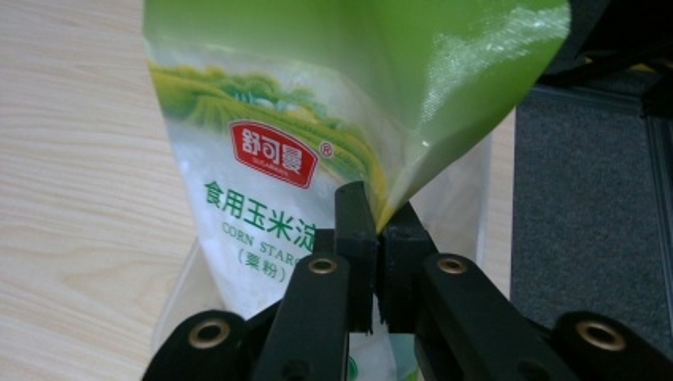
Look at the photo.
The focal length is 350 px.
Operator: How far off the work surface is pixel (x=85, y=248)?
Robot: ~0 mm
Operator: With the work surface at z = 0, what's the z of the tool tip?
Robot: ~133 mm
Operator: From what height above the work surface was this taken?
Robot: ~237 mm
